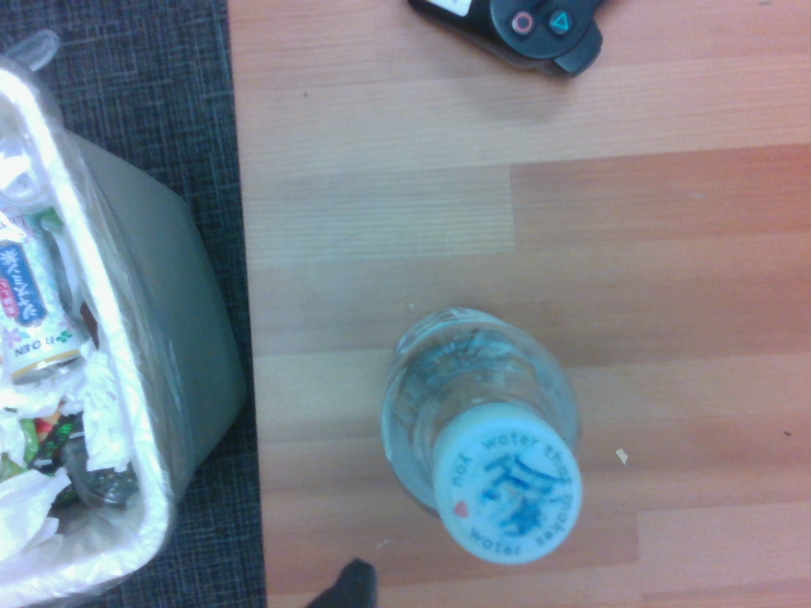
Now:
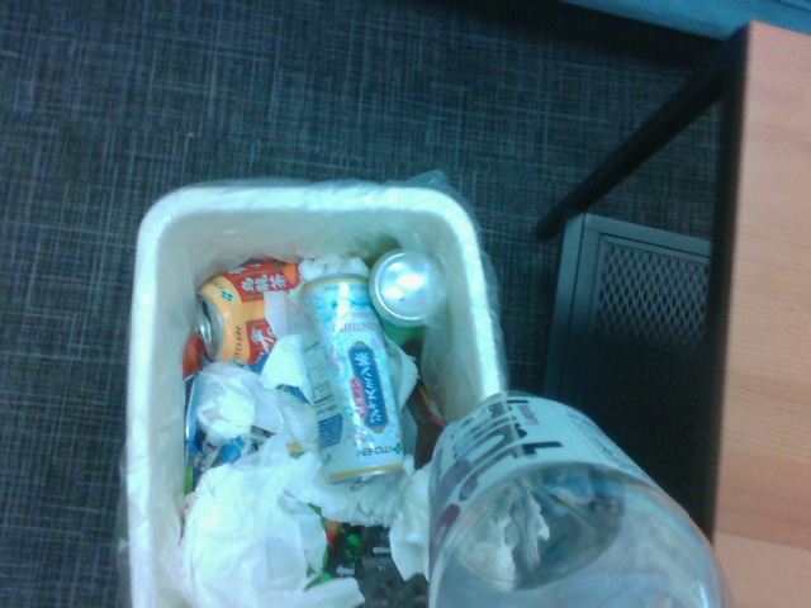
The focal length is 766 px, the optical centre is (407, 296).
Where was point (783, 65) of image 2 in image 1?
out of view
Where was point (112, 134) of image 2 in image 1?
out of view
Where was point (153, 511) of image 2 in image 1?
out of view
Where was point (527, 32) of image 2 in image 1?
out of view
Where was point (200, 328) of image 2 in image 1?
out of view
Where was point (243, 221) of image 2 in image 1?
out of view
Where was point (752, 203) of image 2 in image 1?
[244, 44]
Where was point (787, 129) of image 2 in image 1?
out of view
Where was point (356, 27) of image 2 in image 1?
out of view
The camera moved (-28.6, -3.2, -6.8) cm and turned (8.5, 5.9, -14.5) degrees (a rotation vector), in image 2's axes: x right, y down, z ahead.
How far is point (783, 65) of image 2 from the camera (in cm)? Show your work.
In image 1: out of view, so can't triangulate
Depth ≈ 45.9 cm
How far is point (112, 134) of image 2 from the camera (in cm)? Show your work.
In image 1: out of view, so can't triangulate
Depth ≈ 92.2 cm
